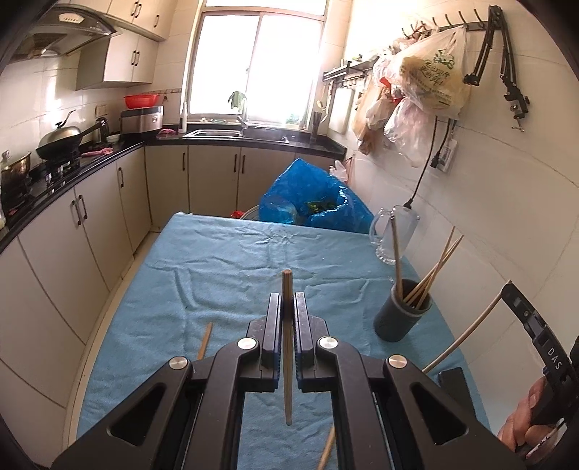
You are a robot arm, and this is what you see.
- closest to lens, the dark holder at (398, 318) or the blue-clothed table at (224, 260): the dark holder
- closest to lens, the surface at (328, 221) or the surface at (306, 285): the surface at (306, 285)
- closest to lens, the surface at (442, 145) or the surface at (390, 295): the surface at (390, 295)
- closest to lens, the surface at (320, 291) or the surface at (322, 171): the surface at (320, 291)
